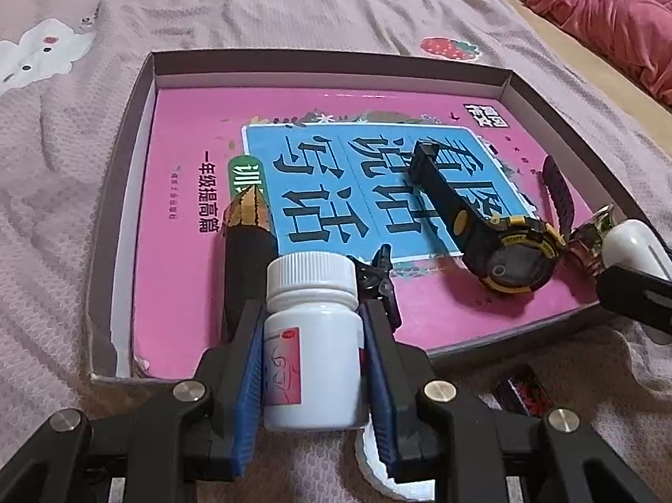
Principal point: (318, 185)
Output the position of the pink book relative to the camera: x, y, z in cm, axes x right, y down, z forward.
-6.9, 0.7, 19.1
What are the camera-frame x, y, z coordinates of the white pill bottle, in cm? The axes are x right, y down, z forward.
-0.1, 3.3, 9.6
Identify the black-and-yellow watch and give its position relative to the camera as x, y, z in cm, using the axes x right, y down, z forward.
8.8, 2.3, 17.0
